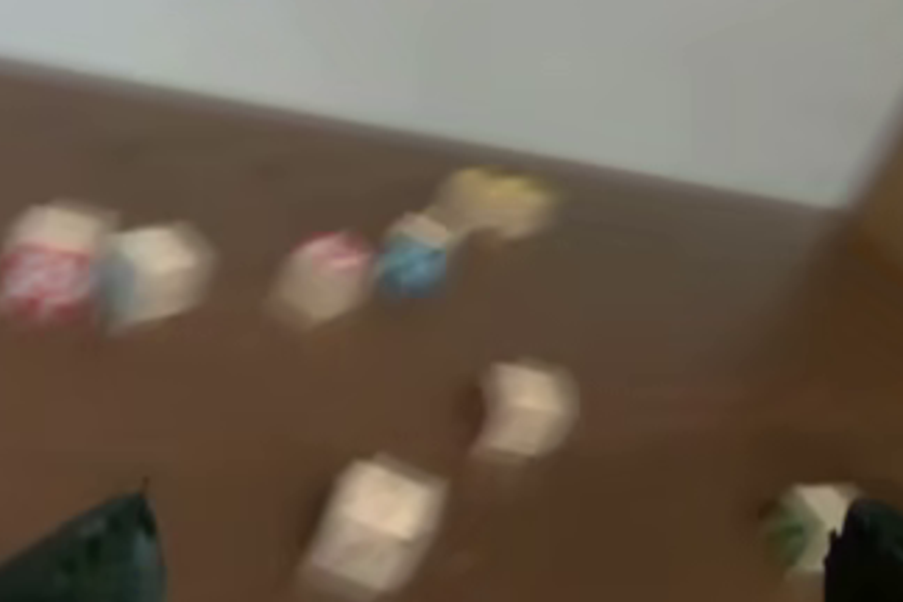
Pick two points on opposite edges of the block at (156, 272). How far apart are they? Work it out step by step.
Real span ≈ 4.3 cm
Opposite edges: (149, 227), (164, 317)
Span in the image = √((164 - 149)² + (317 - 227)²) = 91 px
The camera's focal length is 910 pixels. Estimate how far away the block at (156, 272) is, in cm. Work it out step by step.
Depth = focal length × real span / span in the image = 910 × 4.3 / 91 = 43.0 cm
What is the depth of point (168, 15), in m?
0.58
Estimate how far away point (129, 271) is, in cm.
39.9
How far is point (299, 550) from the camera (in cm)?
34.8
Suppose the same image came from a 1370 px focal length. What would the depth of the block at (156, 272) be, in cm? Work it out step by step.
Depth = focal length × real span / span in the image = 1370 × 4.3 / 91 = 64.7 cm
